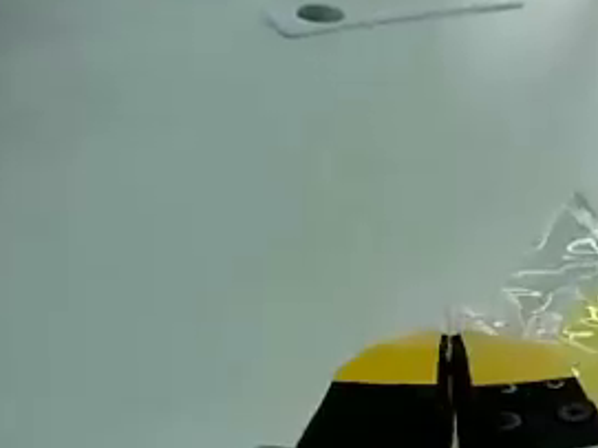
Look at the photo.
Give me the depth of the white table seen at [131, 226]. [centimetres] Reply in plain English. -> It's about 19.6 centimetres away.
Which is nearer to us in this shot, point [314, 321] or point [497, 45]? Reply in plain English. -> Point [314, 321] is the nearer one.
Depth estimate for point [550, 418], please. [centimetres] Reply in plain English. -> It's roughly 6.4 centimetres from the lens.
From the camera's viewpoint, is point [374, 155] closer in than point [84, 76]? Yes or no? -> Yes.
Can you measure point [84, 76] to the white table seen at [131, 226], in centimetres? Reply in plain English. -> About 14.4 centimetres apart.
Find the distance between point [376, 288] and the camera. [centimetres] Reply in plain English. -> Approximately 17.7 centimetres.
